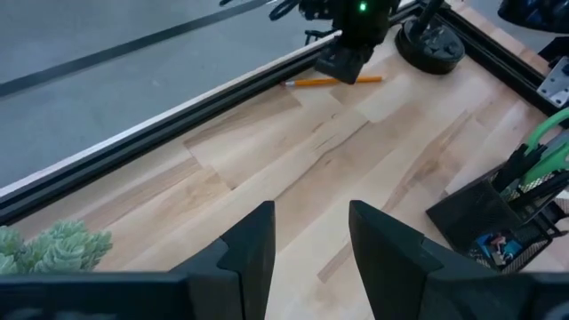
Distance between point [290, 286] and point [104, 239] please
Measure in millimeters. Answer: around 179 mm
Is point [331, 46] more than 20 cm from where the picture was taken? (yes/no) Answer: yes
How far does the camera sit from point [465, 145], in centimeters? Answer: around 45.4 cm
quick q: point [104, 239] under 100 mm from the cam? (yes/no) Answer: no
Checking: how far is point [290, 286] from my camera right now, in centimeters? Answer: around 29.9 cm
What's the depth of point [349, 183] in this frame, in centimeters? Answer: around 37.5 cm
